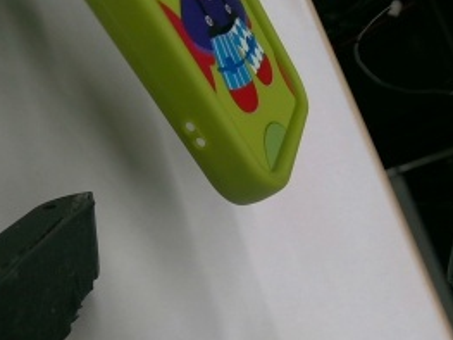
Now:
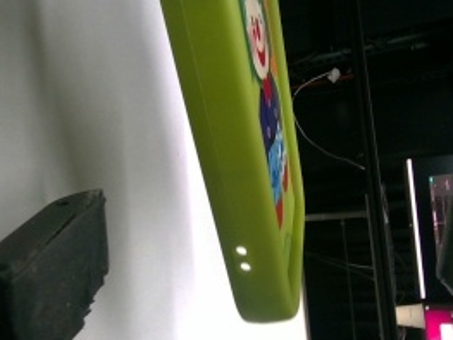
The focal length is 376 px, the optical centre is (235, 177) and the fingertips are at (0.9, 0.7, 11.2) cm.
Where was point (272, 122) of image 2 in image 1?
[219, 14]
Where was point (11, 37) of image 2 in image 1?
out of view
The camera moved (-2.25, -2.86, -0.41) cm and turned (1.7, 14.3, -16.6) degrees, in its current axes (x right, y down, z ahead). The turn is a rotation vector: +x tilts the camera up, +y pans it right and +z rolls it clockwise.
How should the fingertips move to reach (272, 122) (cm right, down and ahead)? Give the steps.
Same point in image 1: (219, 14)
Lens distortion: small
With the camera's turn undone = (219, 14) rotated by (-1.7, -14.3, 16.6) degrees = (172, 11)
Parallax in y = 11 − 122 = -111 px
Pixels from centre = 11 − 177 = -166 px
Depth = (focal length × move down − pixels from centre × move ahead) ÷ parallax = (376 × (-2.86) − (-166) × (-0.41)) ÷ (-111) = (-1075.36 − 68.06) ÷ (-111) = -1143.42 ÷ (-111) = 10.3 cm
Right of the camera = (x − centre x) × depth ÷ focal length = (272 − 235) × 10.3 ÷ 376 = 1.0 cm
Down from the camera = (y − centre y) × depth ÷ focal length = (122 − 177) × 10.3 ÷ 376 = -1.5 cm
Offset = (right, down, depth) − fingertips = (1.0, -1.5, 10.3) − (0.9, 0.7, 11.2) = (0.1, -2.2, -0.9) cm
If I closed now, would that point be between the fingertips? no
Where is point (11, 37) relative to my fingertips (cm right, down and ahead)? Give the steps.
Same point in image 1: out of view, so can't triangulate
Depth ≈ 11.6 cm
Right of the camera = (x − centre x) × depth ÷ focal length = (11 − 235) × 11.6 ÷ 376 = -6.9 cm
Down from the camera = (y − centre y) × depth ÷ focal length = (37 − 177) × 11.6 ÷ 376 = -4.3 cm
Offset = (right, down, depth) − fingertips = (-6.9, -4.3, 11.6) − (0.9, 0.7, 11.2) = (-7.8, -5.0, 0.4) cm
If I closed now, would that point be between the fingertips? no
